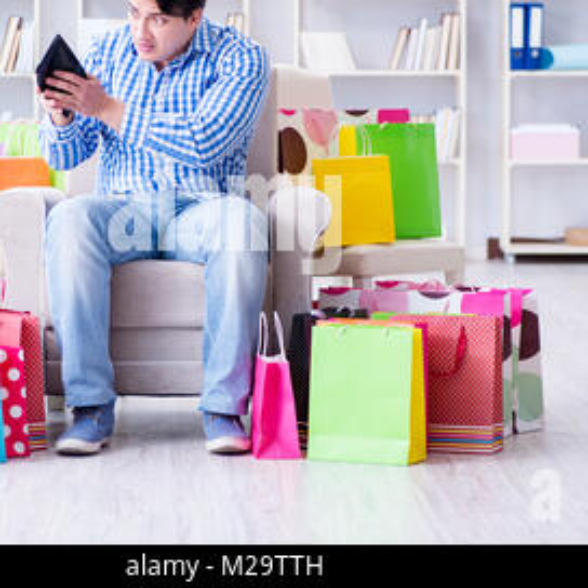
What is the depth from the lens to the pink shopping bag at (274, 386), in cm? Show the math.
Edge pixels: (273, 313), (282, 460)
True span parallel to the image plane ≈ 27.3 cm
Span in the image = sqrt((282 - 273)^2 + (460 - 313)^2) = 147 px
Focal length ≈ 2550 px
Depth = focal length * true span / span in the image = 2550 * 27.3 / 147 = 473.6 cm
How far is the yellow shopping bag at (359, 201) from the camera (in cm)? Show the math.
Edge pixels: (353, 156), (353, 246)
True span parallel to the image plane ≈ 20.9 cm
Span in the image = 246 - 156 = 90 px
Depth = focal length * true span / span in the image = 2550 * 20.9 / 90 = 592.2 cm
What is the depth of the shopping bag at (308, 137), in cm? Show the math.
Edge pixels: (306, 108), (306, 174)
True span parallel to the image plane ≈ 15.5 cm
Span in the image = 174 - 108 = 66 px
Depth = focal length * true span / span in the image = 2550 * 15.5 / 66 = 598.9 cm
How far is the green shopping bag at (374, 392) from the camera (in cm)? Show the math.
Edge pixels: (367, 319), (367, 463)
True span parallel to the image plane ≈ 26.2 cm
Span in the image = 463 - 319 = 144 px
Depth = focal length * true span / span in the image = 2550 * 26.2 / 144 = 464.0 cm
